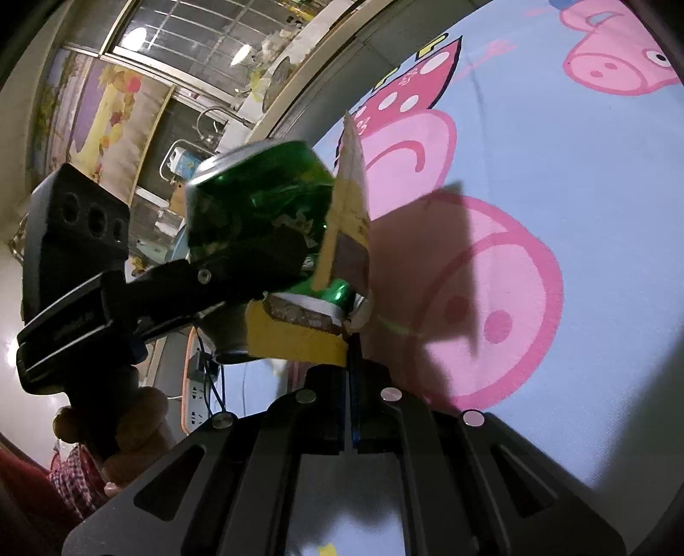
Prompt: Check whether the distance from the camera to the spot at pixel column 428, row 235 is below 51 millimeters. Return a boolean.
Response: False

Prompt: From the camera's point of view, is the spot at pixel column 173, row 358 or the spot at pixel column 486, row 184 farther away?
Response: The spot at pixel column 173, row 358.

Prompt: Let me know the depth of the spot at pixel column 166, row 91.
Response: 871 millimeters.

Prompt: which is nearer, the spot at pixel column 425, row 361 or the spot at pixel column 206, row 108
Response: The spot at pixel column 425, row 361.

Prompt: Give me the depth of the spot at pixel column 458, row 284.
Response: 99 millimeters.

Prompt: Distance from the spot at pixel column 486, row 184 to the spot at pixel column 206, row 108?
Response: 1412 millimeters.

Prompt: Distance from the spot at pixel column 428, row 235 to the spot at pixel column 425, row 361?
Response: 60 millimeters.

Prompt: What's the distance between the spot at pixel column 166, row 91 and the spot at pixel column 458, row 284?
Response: 1588 millimeters.

